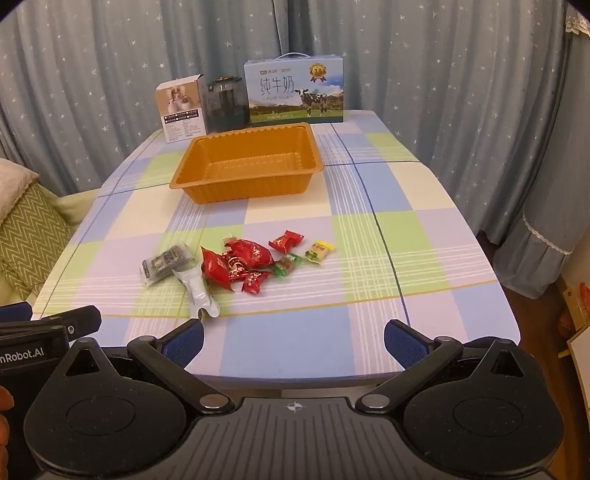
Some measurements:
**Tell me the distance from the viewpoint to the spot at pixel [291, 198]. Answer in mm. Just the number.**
501

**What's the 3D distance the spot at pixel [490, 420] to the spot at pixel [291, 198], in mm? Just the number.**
484

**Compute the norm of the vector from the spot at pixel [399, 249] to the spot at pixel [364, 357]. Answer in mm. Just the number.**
183

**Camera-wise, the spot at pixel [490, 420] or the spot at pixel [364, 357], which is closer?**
spot at pixel [490, 420]

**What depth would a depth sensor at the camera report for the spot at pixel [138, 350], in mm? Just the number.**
74

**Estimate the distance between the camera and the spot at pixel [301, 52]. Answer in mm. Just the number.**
783

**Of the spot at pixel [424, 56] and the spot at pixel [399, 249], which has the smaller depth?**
spot at pixel [399, 249]

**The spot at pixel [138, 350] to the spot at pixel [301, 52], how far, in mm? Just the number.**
1033

